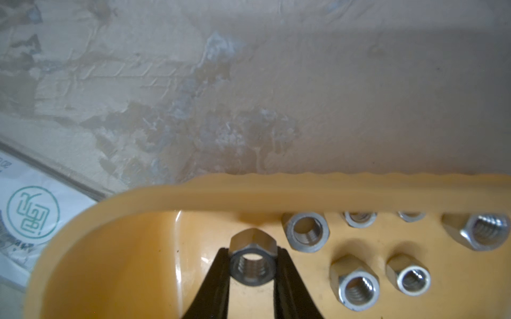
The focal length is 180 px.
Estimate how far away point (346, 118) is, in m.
0.106
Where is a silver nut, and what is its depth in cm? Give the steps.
Pixel: (354, 280)
Edges: (337, 298), (370, 268)
Size in the image = √((370 − 337)² + (298 − 268)²) = 45 px
True size ≈ 2.6 cm
Depth = focal length × true size ÷ size in the image = 180 × 2.6 ÷ 45 = 10.4 cm
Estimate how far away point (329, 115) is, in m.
0.106
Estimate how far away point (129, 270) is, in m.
0.091
